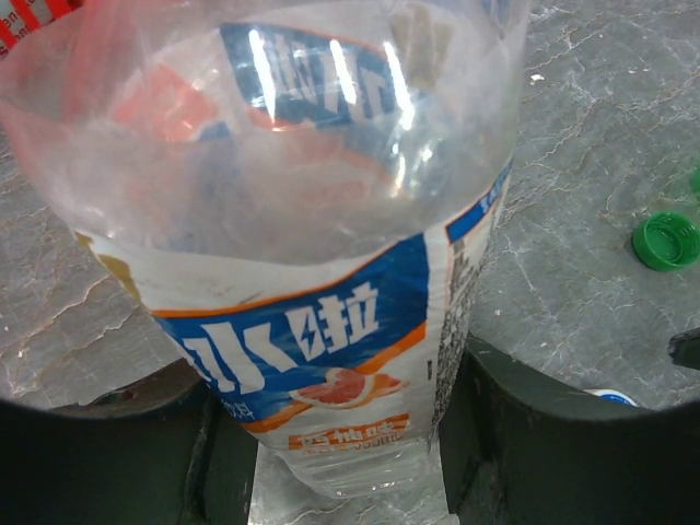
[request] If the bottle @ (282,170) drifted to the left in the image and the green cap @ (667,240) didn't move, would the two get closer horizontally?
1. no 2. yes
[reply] 1
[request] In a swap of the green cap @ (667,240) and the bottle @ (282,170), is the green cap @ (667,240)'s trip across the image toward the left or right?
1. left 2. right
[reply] 1
